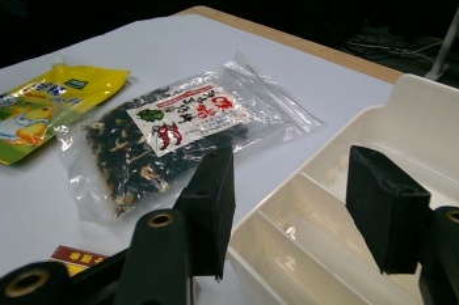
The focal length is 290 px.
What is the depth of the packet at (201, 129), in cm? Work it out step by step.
True size ≈ 28.2 cm
Edges: (71, 183), (288, 94)
Size in the image = √((288 - 71)² + (183 - 94)²) = 235 px
Depth = focal length · true size / size in the image = 290 · 28.2 / 235 = 34.8 cm
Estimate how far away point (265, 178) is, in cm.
30.3
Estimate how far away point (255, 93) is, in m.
0.402
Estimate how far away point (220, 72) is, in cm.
43.0
